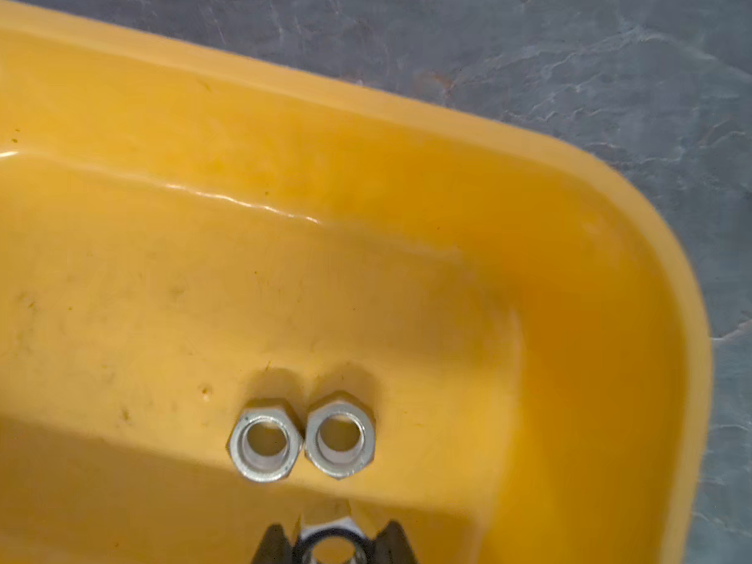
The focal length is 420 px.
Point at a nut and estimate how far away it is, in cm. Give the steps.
Location: (264, 465)
Opposite edges: (248, 479), (283, 404)
Apparent span = √((283 − 248)² + (479 − 404)²) = 83 px
Physical span ≈ 2.7 cm
Distance = focal length × physical span ÷ apparent span = 420 × 2.7 ÷ 83 = 13.7 cm
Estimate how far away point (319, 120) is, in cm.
10.0
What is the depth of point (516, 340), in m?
0.149
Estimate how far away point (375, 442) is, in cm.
14.9
